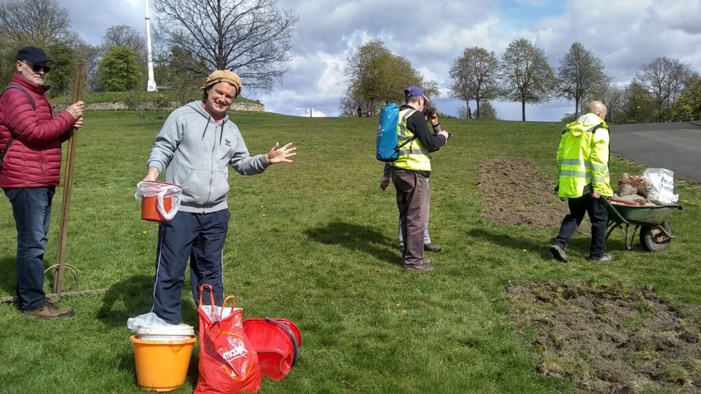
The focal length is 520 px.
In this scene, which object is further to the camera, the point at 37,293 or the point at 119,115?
the point at 119,115

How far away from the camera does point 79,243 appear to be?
25.2 ft

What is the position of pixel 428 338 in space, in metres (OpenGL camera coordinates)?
(0.67, -1.22, -4.48)

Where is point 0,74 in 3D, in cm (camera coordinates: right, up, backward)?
(-2820, 990, -4200)

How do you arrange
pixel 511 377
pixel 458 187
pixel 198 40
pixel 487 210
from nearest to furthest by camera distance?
pixel 511 377
pixel 487 210
pixel 458 187
pixel 198 40

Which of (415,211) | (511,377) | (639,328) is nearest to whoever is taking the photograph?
(511,377)

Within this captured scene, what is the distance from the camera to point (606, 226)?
700cm

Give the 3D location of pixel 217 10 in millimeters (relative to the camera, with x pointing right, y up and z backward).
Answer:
(-9271, 12989, -36312)

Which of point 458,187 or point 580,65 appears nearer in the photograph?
point 458,187

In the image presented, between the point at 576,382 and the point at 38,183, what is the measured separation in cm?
465

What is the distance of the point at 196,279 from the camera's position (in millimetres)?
4379

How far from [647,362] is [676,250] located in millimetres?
4251

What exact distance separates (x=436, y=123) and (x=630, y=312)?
3.07m

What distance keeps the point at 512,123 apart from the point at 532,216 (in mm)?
22145

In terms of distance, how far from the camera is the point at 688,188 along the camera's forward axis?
1177cm

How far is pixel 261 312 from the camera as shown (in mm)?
5168

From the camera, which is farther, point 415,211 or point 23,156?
point 415,211

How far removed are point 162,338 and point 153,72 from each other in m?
57.3

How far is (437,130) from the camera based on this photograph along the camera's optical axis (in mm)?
6703

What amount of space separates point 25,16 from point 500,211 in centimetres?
5363

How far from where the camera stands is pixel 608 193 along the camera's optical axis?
6.74m

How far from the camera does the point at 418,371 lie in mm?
3930

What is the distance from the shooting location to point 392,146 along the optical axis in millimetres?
6336
